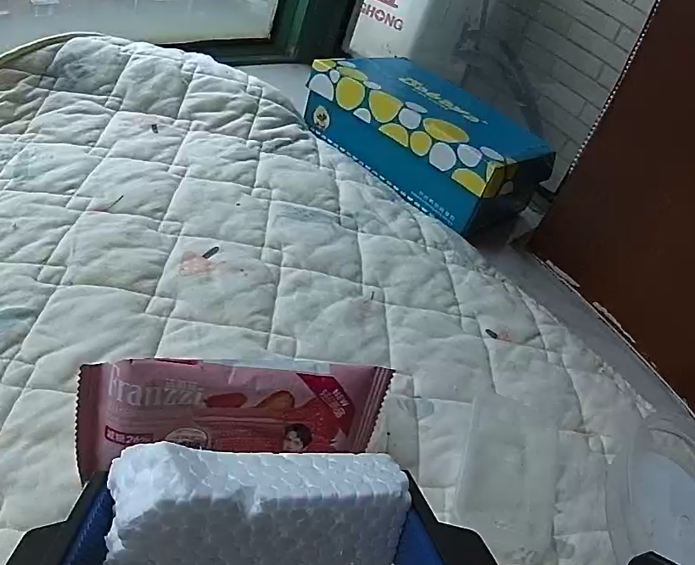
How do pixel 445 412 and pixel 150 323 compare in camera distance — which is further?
pixel 445 412

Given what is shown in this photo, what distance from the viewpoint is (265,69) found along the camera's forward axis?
68.2cm

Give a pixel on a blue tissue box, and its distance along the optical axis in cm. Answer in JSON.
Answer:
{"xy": [428, 133], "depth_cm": 44.8}

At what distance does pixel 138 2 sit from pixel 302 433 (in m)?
0.579

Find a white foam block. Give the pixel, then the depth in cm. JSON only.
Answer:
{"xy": [258, 553], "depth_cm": 8.9}

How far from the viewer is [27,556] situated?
0.068m

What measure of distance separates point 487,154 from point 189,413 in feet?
1.105

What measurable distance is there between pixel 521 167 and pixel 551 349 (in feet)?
0.552

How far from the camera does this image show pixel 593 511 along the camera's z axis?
0.954 ft

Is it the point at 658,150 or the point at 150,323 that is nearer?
the point at 150,323

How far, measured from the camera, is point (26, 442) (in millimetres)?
206

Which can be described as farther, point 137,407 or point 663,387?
point 663,387

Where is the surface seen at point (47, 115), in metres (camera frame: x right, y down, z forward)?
(-0.271, -0.166, 0.414)

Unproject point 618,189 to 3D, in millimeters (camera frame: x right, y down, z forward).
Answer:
(252, -90, 432)

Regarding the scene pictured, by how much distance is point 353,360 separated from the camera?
31.8 cm

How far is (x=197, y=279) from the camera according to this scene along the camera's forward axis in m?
0.325

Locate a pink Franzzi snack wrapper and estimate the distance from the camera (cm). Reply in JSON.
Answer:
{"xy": [241, 413], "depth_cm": 20.9}

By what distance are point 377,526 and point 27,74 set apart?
1.704 ft

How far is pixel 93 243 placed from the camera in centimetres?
31.9

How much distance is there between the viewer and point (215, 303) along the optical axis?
0.314 m
